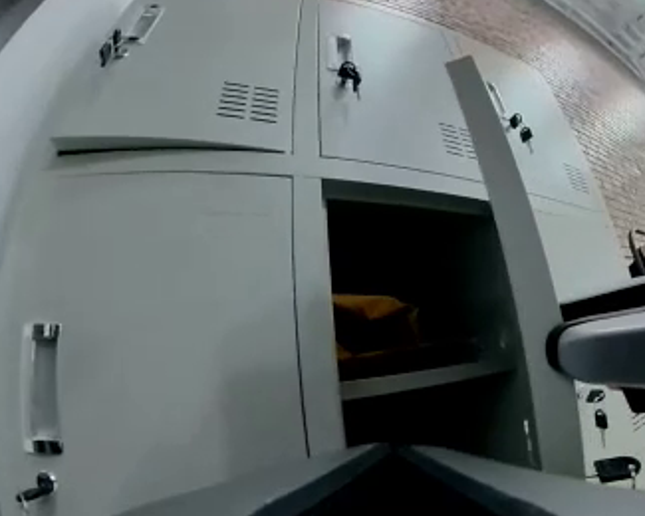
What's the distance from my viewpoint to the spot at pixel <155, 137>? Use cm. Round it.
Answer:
30 cm
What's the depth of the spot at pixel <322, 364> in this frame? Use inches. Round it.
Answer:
10 in
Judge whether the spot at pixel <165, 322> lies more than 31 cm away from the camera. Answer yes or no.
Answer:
no
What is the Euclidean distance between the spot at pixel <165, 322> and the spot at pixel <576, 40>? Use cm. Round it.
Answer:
481 cm
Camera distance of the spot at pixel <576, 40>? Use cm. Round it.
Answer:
250 cm
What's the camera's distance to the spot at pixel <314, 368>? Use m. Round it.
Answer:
0.24 m
